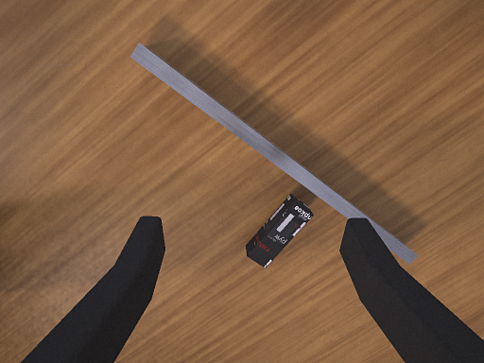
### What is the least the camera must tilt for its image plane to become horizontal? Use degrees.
19 deg

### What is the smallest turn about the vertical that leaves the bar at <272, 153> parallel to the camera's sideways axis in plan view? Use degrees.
37 deg

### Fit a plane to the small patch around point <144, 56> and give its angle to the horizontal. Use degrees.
1 deg

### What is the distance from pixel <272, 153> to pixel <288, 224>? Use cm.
6 cm

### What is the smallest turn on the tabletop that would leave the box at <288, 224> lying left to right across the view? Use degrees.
52 deg

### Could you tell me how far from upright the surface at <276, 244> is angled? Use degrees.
90 deg

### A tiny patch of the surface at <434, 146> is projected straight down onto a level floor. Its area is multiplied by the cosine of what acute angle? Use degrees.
0 deg

